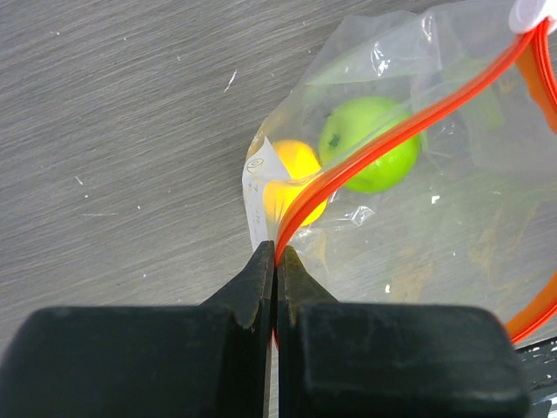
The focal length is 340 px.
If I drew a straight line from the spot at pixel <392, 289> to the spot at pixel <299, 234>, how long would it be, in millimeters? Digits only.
116
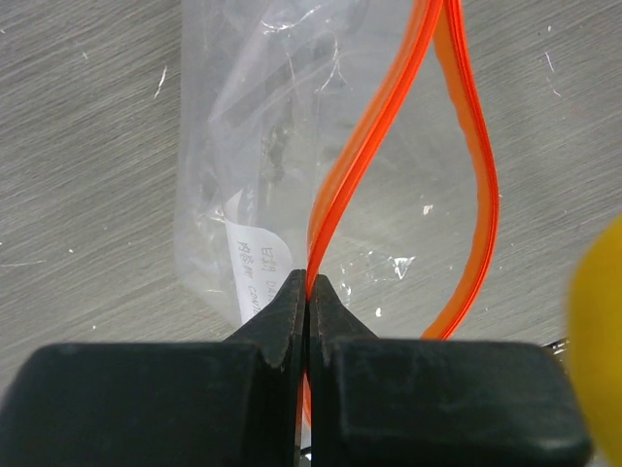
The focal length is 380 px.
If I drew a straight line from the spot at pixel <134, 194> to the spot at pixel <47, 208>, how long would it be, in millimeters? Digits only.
72
